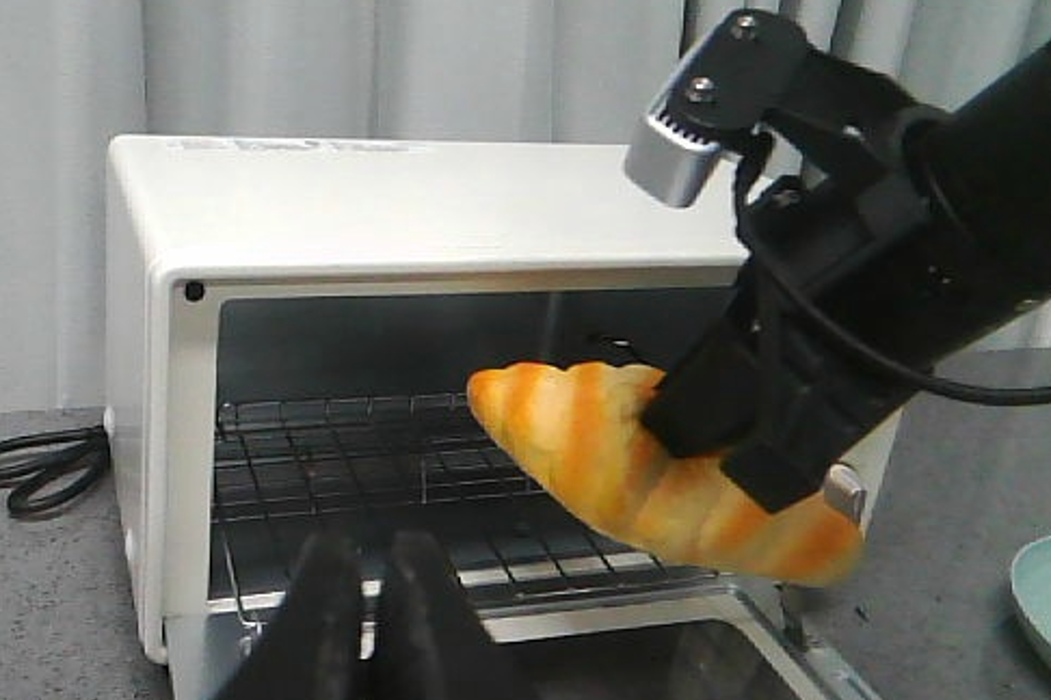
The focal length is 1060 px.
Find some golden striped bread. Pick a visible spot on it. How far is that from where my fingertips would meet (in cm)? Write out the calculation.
Where the fingertips would meet: at (371, 611), depth ≈ 11.6 cm
Golden striped bread: at (569, 426), depth ≈ 40.5 cm
Forward = object depth - fingertip depth = 40.5 - 11.6 = 28.9 cm
Right of the fingertips ≈ 7.4 cm
Down from the fingertips ≈ 1.2 cm
Straight-line distance = √(forward² + right² + down²) = √(28.9² + 7.4² + 1.2²) = 29.9 cm
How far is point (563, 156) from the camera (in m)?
0.601
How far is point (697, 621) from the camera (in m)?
0.492
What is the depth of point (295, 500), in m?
0.545
